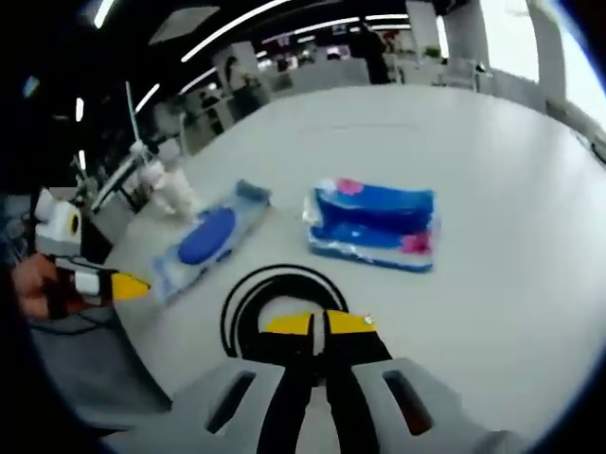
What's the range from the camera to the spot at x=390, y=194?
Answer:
about 8.9 inches
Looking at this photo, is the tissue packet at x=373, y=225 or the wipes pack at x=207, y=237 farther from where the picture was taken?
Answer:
the wipes pack
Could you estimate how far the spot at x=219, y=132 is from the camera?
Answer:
about 147.8 inches
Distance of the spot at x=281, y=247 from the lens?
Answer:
about 8.6 inches
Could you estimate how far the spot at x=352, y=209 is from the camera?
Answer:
about 7.7 inches
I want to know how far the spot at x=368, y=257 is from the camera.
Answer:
about 7.0 inches
